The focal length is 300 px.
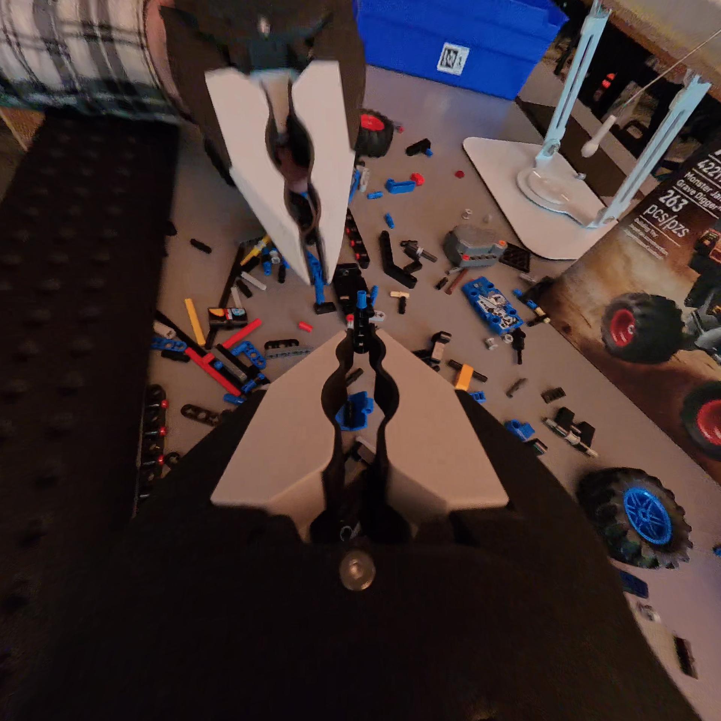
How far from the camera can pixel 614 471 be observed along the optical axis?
196 millimetres

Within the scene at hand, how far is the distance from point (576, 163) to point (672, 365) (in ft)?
1.264

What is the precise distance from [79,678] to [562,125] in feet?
1.863

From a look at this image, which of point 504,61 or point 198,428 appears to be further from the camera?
point 504,61

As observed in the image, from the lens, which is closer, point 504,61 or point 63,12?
point 63,12

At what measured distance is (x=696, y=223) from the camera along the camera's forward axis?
180mm

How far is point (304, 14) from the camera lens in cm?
14.0

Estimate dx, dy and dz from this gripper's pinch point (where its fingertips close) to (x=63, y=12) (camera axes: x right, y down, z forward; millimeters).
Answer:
(-189, -205, 39)

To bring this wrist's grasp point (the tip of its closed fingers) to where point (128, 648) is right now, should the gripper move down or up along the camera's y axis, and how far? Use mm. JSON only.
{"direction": "down", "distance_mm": 54}

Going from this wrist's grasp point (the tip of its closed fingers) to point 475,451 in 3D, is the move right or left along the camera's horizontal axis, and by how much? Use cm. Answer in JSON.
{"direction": "right", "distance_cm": 2.8}

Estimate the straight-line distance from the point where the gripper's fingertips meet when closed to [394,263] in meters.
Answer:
0.148

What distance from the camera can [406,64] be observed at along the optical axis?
470mm

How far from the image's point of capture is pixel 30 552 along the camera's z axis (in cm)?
12.3

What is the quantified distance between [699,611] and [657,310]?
190mm

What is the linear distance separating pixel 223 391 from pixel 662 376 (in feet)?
1.035

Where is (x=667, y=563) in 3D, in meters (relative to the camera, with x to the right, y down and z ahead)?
(0.172, 0.114, 0.169)

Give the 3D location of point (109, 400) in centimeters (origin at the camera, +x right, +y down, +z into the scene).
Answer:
(-13.1, 2.1, 15.7)

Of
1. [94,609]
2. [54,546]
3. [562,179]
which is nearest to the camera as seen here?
[94,609]

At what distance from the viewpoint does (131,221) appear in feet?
0.693

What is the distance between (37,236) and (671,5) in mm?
462

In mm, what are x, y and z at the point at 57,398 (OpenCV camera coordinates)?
(-151, 19, 151)

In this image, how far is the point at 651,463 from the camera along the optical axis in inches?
9.00

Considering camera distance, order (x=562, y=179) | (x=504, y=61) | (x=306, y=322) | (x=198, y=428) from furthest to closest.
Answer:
(x=504, y=61) → (x=562, y=179) → (x=306, y=322) → (x=198, y=428)

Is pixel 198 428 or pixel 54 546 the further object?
pixel 198 428

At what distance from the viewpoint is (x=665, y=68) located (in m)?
1.398

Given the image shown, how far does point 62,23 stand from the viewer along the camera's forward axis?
7.62 inches

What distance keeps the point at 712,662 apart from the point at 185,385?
0.346 m
